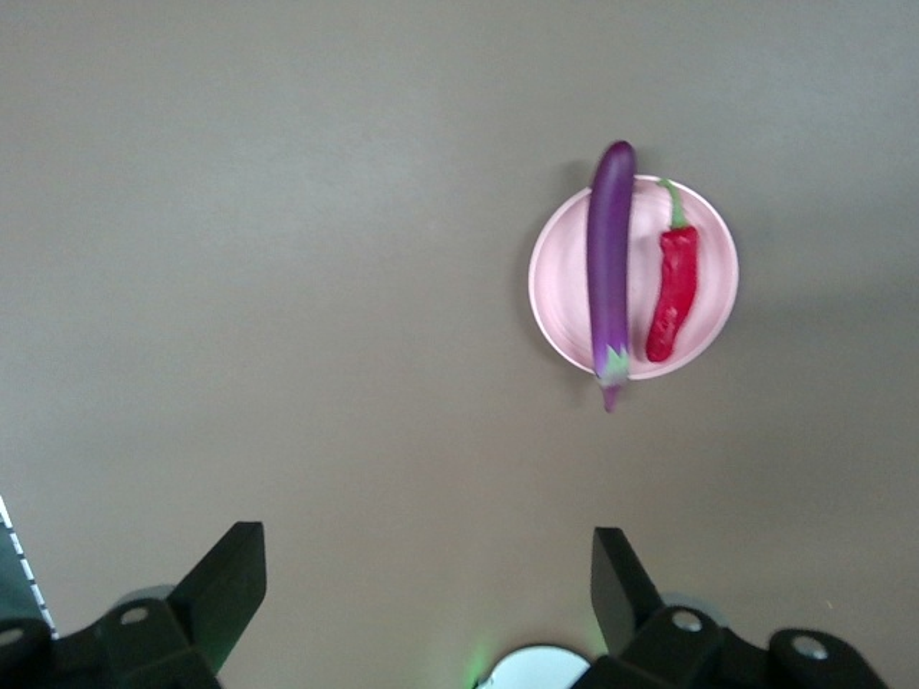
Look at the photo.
(1) Is the round matte pink plate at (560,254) inside 20 cm of the manipulator's finger tips?
Solution: No
(2) In the eye-in-hand camera, how far vertically is the red chili pepper from the gripper's approach line? In cm, please. Roughly is fine.
Solution: up by 13
(3) Moving forward 70 cm along where it's aimed, does the hand stay short of the red chili pepper?
Solution: No
(4) L/R offset to the red chili pepper from the tips? In cm, please. Roughly is fine.
Solution: right by 21
(5) For the fingertips to meet the long glossy purple eggplant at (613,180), what sideways, vertical and forward/back shift is required? In cm, please. Roughly is fine.
Solution: right by 14, up by 18 and forward by 33
